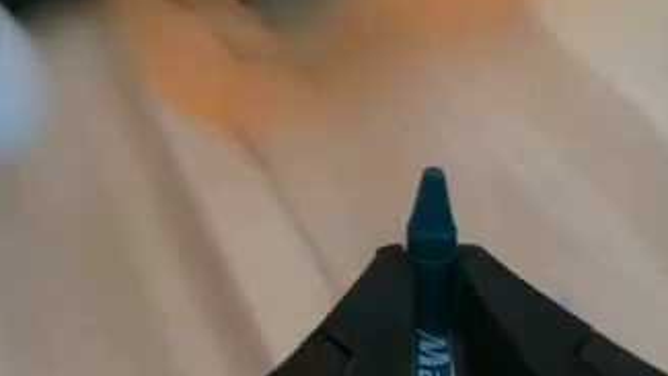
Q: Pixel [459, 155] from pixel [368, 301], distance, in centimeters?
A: Just about 29.0 centimeters.
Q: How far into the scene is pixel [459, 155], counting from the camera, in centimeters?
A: Roughly 36.5 centimeters.
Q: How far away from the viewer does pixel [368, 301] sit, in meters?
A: Around 0.084 meters.
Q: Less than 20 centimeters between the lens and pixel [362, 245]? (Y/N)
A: N
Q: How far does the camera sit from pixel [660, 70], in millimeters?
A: It's about 358 millimeters away.
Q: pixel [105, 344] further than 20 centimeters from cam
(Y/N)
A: Y
